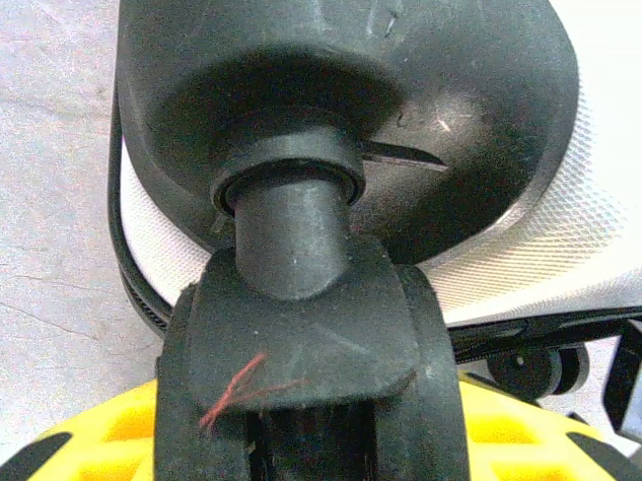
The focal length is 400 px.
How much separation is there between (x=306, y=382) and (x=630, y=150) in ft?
0.274

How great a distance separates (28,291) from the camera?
8.53 inches

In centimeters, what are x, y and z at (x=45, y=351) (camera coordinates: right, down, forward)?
(-15.0, 6.0, 21.2)

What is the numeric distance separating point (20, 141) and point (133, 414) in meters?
0.241

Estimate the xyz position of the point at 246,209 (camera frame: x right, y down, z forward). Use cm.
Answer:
(-1.2, -0.5, 6.5)

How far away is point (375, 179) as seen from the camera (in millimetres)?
83

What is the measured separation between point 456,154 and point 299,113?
3.4 cm

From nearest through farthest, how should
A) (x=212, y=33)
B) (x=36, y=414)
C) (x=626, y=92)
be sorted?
(x=212, y=33) → (x=626, y=92) → (x=36, y=414)

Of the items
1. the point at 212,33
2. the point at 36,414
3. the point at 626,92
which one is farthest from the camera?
the point at 36,414

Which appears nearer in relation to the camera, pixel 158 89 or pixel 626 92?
pixel 158 89

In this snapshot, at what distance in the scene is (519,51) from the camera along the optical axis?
0.235 ft

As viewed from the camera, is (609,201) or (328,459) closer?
(328,459)

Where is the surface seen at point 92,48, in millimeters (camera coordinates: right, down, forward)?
(-156, -132, 268)

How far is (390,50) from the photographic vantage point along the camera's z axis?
6.2 centimetres

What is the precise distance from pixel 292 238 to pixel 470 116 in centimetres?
4.2

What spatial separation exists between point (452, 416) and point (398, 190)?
4.6cm

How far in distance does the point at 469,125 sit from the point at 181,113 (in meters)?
0.052

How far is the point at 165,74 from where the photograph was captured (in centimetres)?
6.0

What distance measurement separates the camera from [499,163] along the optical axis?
0.265ft

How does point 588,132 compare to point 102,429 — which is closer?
point 102,429

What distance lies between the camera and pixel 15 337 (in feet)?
0.686

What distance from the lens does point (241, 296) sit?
6.1 centimetres

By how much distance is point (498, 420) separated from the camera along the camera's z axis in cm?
6.7
